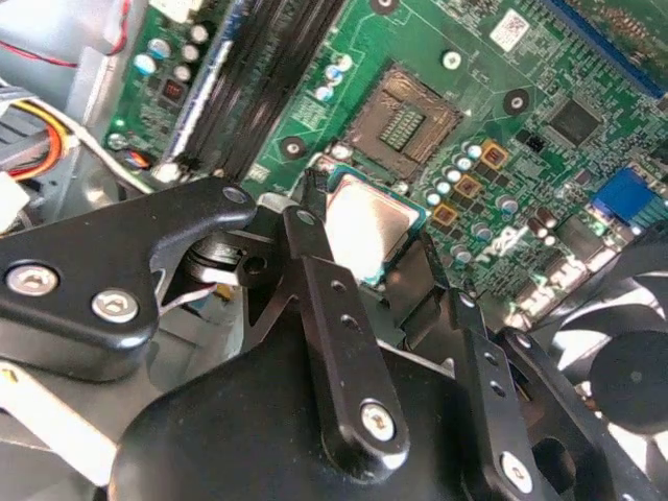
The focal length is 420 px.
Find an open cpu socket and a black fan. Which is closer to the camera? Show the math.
Open cpu socket: pixel (404, 117), depth ≈ 19.1 cm
Black fan: pixel (626, 360), depth ≈ 14.7 cm
Comparison: 14.7 < 19.1
Closer: black fan
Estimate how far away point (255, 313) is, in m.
0.109
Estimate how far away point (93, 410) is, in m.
0.062
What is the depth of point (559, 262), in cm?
22.8
